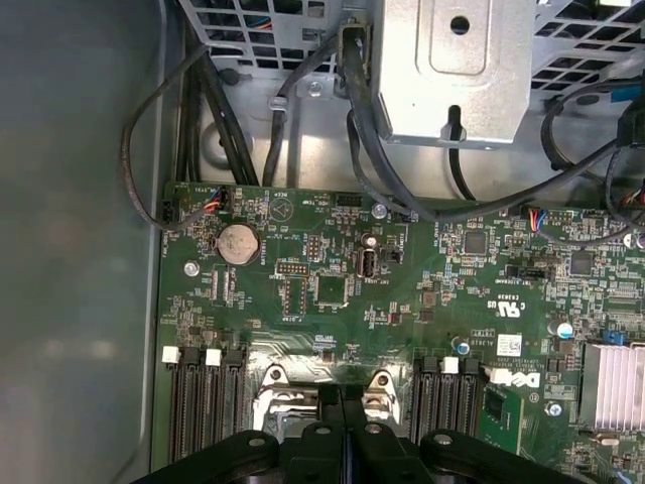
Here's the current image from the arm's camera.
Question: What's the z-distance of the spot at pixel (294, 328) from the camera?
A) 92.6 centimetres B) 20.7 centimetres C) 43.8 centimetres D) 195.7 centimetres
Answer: B) 20.7 centimetres

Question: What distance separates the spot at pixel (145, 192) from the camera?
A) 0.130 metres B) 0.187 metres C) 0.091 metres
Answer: B) 0.187 metres

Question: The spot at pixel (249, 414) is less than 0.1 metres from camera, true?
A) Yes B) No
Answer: B) No

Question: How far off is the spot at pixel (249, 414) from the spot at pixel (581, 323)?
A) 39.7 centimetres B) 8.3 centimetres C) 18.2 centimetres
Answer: C) 18.2 centimetres

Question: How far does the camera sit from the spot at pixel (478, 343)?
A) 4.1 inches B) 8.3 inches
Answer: B) 8.3 inches

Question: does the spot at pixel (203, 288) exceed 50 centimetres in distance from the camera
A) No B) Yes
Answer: A) No

